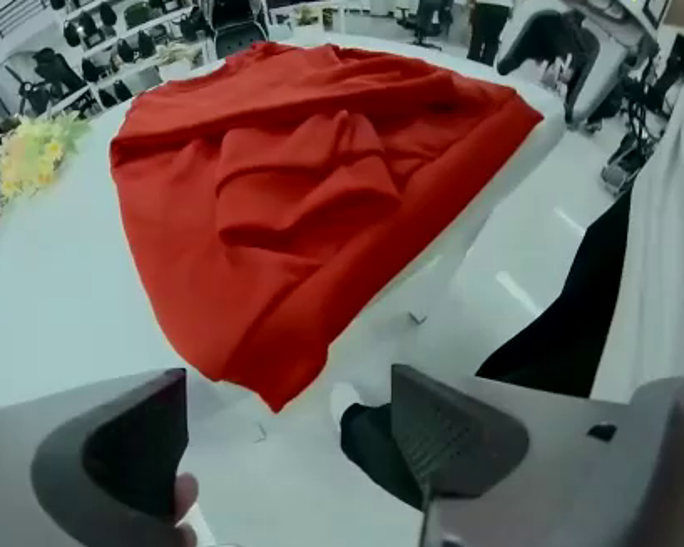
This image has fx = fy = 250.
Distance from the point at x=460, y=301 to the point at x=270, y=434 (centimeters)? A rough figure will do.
87 cm
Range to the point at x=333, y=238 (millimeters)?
142 mm
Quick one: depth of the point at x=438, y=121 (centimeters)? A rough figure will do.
19 cm
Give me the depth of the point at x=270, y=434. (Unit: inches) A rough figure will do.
30 in
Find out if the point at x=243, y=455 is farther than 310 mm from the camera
Yes
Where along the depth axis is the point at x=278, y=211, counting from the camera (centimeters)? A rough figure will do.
13 cm
